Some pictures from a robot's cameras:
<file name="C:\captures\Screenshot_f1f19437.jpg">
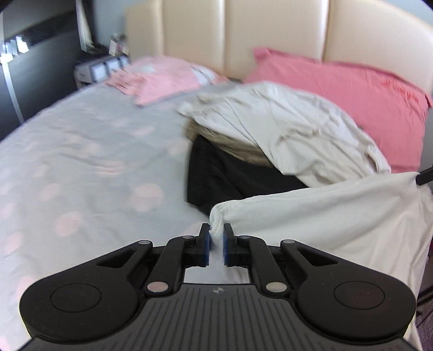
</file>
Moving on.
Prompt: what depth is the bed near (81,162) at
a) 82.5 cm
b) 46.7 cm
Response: b

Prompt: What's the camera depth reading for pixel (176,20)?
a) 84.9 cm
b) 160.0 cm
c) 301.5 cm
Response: a

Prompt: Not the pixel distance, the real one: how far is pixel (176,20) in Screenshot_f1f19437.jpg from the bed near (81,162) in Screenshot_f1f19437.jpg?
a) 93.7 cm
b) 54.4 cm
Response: a

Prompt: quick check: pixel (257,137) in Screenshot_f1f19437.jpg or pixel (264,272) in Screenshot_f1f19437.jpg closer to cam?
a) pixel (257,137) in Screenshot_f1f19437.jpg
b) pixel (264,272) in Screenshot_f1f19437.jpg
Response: b

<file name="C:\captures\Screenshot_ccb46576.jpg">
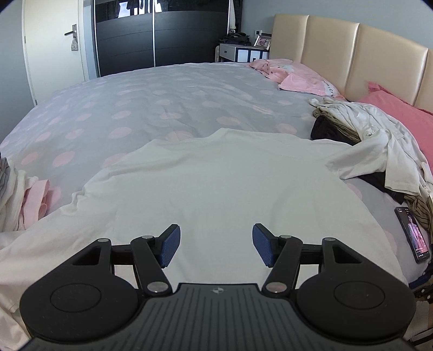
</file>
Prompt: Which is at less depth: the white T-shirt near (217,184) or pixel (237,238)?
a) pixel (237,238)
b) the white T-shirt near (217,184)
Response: a

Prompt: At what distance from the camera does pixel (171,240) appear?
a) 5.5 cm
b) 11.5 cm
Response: b

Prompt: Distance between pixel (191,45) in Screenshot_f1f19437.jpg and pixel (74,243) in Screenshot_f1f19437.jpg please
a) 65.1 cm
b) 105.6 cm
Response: b

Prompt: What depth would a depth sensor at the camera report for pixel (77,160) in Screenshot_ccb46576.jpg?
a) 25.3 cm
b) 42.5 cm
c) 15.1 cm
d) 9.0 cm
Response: b

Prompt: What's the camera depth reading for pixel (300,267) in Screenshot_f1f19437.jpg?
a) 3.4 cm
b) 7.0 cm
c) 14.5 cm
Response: b

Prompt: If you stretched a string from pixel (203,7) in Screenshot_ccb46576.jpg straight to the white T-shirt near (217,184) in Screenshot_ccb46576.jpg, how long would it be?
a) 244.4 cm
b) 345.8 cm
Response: a

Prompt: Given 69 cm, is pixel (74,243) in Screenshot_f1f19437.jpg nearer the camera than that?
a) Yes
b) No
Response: a

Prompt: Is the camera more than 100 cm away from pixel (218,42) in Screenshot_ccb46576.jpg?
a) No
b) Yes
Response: b

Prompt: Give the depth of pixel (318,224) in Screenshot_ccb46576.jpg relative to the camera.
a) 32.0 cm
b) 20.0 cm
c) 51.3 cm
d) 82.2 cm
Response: a

